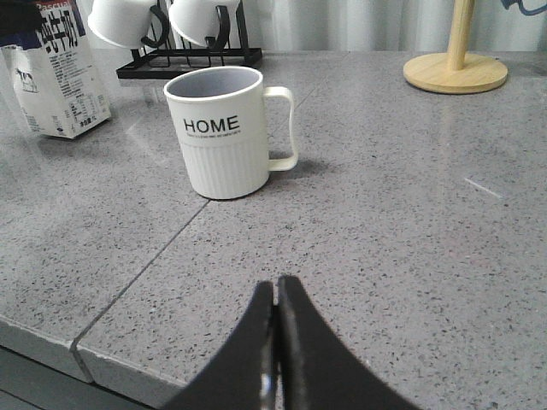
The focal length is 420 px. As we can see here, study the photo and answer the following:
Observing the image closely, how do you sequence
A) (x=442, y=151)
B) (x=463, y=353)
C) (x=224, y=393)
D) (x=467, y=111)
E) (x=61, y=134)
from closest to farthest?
(x=224, y=393)
(x=463, y=353)
(x=442, y=151)
(x=467, y=111)
(x=61, y=134)

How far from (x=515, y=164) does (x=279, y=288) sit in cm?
35.0

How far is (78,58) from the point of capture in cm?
50.3

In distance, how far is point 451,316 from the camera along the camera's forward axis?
0.822 ft

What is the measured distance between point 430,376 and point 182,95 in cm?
28.4

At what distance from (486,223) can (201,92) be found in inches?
10.21

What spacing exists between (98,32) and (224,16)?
22.0 cm

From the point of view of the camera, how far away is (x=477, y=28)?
0.702 meters

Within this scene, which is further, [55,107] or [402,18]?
[402,18]

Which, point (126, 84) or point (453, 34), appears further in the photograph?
point (126, 84)

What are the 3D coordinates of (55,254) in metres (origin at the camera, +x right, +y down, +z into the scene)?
(-0.171, 0.047, 0.336)

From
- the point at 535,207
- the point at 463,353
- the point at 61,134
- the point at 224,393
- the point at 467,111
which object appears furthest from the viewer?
the point at 61,134

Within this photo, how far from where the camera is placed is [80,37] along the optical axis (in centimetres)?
49.9

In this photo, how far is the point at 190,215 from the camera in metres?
0.362

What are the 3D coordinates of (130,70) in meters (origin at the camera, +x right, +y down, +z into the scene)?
(-0.238, -0.211, 0.716)

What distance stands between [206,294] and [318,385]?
22.7 centimetres

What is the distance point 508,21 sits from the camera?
0.668 meters

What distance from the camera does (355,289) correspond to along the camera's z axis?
0.902ft

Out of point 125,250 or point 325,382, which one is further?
point 125,250

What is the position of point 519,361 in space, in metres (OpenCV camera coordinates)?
(0.130, 0.088, 0.223)

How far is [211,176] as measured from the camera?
36.2 cm

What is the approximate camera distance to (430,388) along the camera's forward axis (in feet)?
0.708

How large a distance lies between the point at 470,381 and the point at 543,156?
257mm
